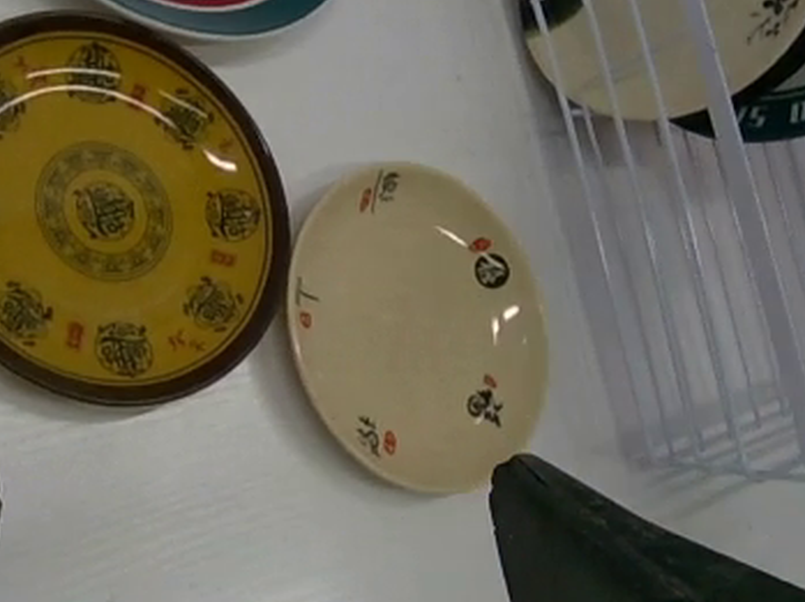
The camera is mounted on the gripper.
> The dish rack at (792,333) lands on which side, left or right, if the image is flipped side-to-side? Answer in JSON.
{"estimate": "left"}
> I want a half-size crop that includes the plate at (95,211). Which half do I discard, left or right? Answer in JSON.
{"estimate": "right"}
